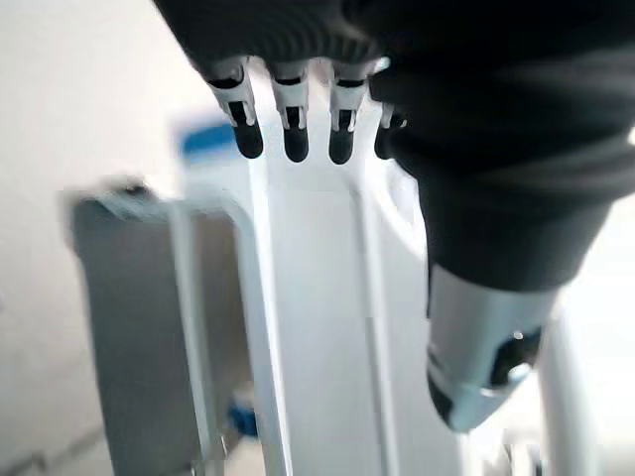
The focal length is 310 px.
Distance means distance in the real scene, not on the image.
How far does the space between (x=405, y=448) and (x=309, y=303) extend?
0.565 ft

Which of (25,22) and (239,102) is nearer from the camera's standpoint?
(239,102)

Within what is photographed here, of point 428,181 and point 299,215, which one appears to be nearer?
point 428,181

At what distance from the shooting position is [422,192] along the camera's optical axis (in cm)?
6.6

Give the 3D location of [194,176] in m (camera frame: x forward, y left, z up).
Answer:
(0.381, 0.161, 0.100)

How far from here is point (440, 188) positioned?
6.1 cm

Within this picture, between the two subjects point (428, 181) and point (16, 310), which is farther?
point (16, 310)

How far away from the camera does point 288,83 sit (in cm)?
13.8

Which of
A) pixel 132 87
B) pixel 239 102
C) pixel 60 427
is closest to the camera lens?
pixel 239 102

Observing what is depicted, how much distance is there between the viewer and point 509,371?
77 millimetres

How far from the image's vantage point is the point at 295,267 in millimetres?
344

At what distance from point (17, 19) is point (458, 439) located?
0.927 meters

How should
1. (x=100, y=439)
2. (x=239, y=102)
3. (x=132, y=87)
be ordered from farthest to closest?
(x=132, y=87)
(x=100, y=439)
(x=239, y=102)

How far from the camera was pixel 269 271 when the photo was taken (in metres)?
0.353

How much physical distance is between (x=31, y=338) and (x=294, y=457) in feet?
1.736

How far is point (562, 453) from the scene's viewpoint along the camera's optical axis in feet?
0.840

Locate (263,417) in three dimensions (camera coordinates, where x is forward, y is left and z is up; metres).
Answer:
(0.385, 0.077, -0.200)

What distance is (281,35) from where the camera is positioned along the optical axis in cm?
6.2

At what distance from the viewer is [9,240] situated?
1.708 ft

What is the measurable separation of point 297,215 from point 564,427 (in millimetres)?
306

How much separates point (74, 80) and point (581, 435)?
93.2cm

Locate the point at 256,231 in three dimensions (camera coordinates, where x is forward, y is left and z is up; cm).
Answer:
(35.2, 7.9, 2.9)

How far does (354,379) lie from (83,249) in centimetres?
61.0
